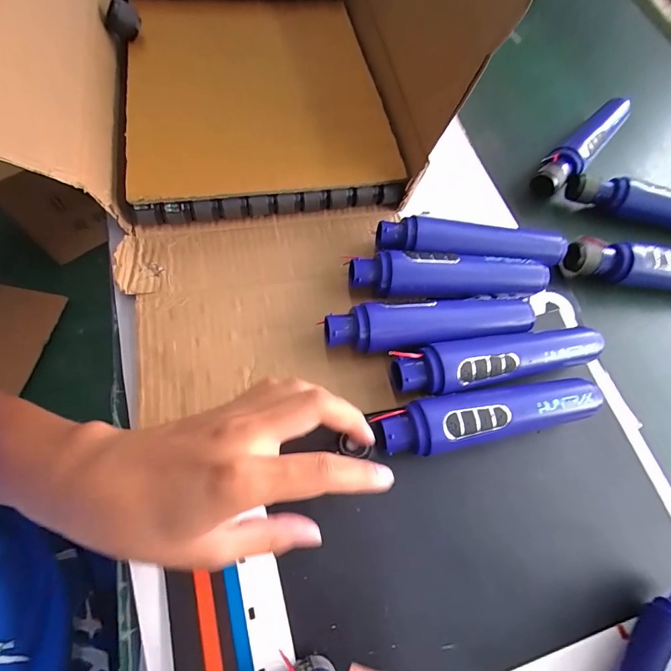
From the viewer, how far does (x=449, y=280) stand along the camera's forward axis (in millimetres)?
330

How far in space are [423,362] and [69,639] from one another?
35.0cm

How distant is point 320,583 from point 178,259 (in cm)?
28.0

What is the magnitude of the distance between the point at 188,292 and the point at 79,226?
43.00 inches

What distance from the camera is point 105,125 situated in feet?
1.151

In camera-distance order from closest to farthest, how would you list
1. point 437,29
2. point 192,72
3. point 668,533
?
1. point 668,533
2. point 437,29
3. point 192,72

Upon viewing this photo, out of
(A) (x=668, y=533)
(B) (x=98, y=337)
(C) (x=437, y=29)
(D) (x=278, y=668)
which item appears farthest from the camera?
(B) (x=98, y=337)

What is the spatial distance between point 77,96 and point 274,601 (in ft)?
1.435

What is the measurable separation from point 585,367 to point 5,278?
1.357m

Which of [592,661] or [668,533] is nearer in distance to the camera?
[592,661]

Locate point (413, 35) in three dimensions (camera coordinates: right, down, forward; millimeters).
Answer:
(80, -308, 399)

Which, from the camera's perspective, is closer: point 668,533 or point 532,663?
point 532,663

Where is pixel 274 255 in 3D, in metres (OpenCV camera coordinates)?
(-0.055, -0.071, 0.348)

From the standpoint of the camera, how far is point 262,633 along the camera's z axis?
0.246 metres

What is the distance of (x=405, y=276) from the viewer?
0.319 meters

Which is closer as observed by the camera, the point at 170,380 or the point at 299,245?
the point at 170,380

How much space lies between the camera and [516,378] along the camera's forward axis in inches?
11.84

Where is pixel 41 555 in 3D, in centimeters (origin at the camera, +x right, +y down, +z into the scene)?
(-23.5, 17.6, 31.1)

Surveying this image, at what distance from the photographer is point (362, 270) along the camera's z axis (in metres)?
0.317

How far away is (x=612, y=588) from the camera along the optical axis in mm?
271

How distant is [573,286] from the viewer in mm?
392

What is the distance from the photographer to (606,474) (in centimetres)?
30.4

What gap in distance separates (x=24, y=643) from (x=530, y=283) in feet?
1.560
